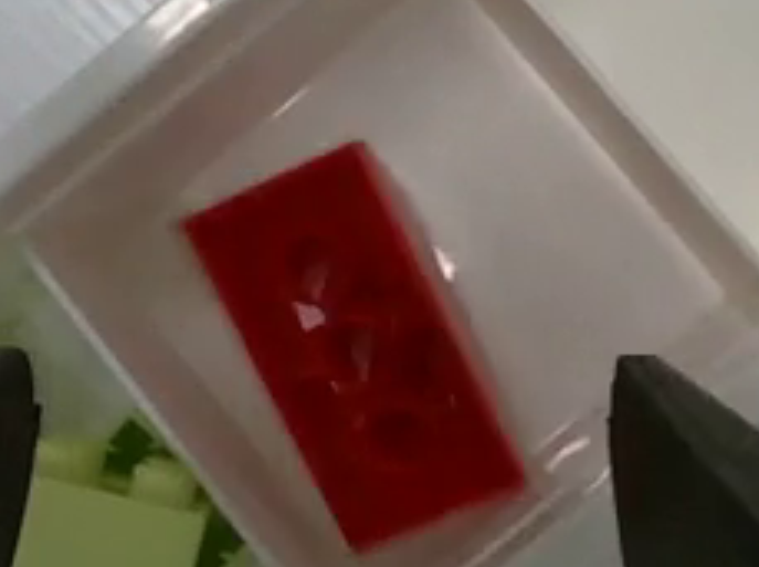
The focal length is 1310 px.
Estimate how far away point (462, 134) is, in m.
0.238
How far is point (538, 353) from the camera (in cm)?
23.4
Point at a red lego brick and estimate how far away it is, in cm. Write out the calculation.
Pixel: (333, 303)
Opposite edges: (273, 176), (436, 517)
Apparent size = √((436 - 273)² + (517 - 176)²) = 378 px
Real size ≈ 5.8 cm
Depth = focal length · real size / apparent size = 1310 · 5.8 / 378 = 20.1 cm
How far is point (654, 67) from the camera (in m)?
0.235
